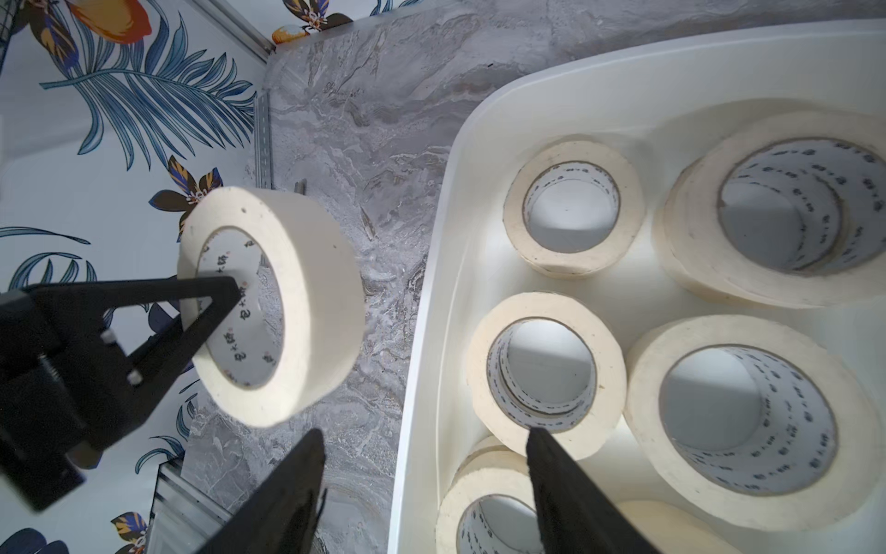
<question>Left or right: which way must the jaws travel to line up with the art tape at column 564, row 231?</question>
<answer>Right.</answer>
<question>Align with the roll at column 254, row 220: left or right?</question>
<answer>Left.</answer>
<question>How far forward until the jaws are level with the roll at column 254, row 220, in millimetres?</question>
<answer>86 millimetres.</answer>
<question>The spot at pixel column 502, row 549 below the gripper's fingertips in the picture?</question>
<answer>Yes.</answer>
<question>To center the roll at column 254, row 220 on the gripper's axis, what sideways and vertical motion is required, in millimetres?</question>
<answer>Left by 89 millimetres / up by 40 millimetres.</answer>
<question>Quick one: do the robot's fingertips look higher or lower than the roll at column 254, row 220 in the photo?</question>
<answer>Lower.</answer>
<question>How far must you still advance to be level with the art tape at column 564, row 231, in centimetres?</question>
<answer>23.9 centimetres.</answer>
